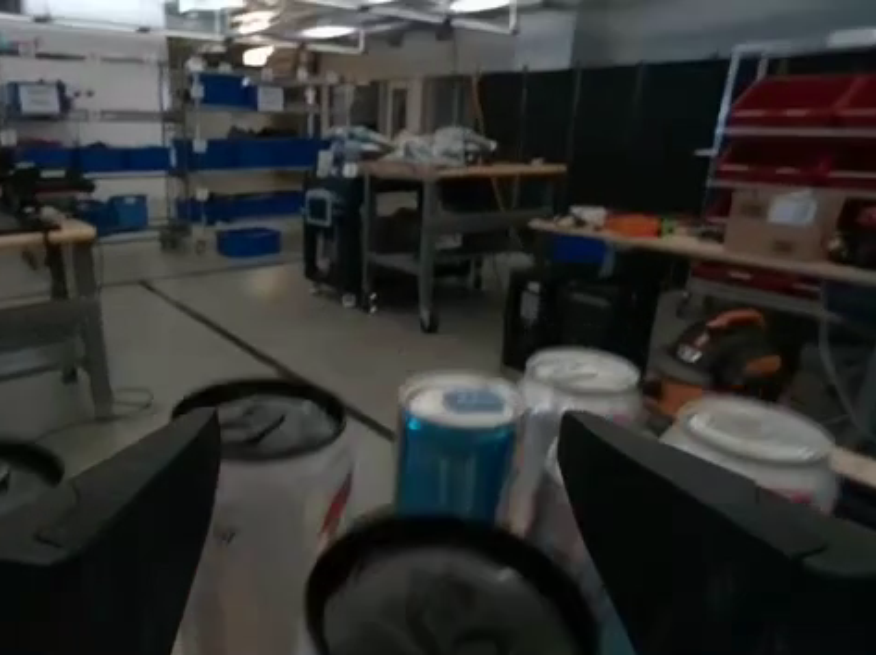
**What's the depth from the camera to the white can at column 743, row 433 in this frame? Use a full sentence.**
The white can at column 743, row 433 is at a depth of 9.6 inches.

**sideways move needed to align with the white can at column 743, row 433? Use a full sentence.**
The side-to-side move that centers the gripper on the white can at column 743, row 433 is 6.0 inches right.

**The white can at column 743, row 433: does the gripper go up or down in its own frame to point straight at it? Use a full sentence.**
To aim directly at the white can at column 743, row 433, the end effector must shift, in its own frame, down.

